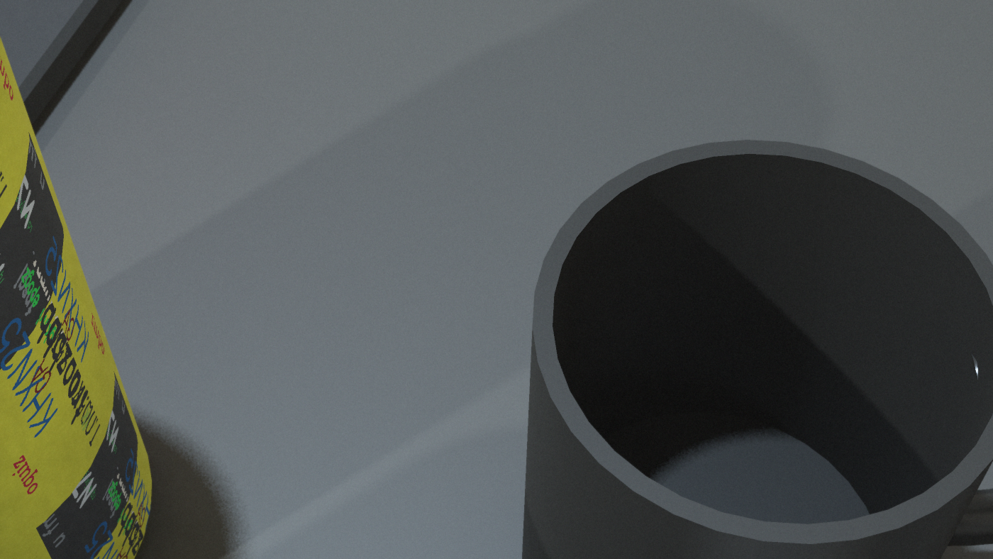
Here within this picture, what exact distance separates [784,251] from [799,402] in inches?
1.74

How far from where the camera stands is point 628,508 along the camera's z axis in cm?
21.6

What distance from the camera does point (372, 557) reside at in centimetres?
29.7

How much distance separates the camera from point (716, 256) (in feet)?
0.886

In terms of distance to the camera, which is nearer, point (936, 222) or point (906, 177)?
point (936, 222)

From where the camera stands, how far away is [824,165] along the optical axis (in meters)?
0.248

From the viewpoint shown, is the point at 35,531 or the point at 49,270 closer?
the point at 49,270

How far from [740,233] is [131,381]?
134mm

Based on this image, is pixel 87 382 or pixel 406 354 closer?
pixel 87 382

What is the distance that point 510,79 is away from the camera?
37.3 cm

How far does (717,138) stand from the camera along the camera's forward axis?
0.362 m

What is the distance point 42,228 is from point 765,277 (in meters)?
0.125

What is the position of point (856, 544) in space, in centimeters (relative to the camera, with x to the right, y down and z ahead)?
(4.9, 3.6, 20.9)

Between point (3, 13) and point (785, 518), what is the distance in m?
0.218

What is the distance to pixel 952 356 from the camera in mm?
249

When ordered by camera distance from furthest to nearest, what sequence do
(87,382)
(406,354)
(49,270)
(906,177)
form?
1. (906,177)
2. (406,354)
3. (87,382)
4. (49,270)

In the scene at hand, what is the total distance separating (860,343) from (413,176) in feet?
0.398

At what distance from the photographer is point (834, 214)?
25.5 cm

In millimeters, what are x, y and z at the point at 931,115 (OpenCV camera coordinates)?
(104, -39, 367)

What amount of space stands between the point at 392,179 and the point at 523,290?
0.043 metres

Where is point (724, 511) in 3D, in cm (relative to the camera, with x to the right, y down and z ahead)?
(4.4, 4.5, 29.9)

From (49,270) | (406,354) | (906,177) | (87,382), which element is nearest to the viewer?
(49,270)

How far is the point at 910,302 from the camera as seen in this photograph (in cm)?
25.6
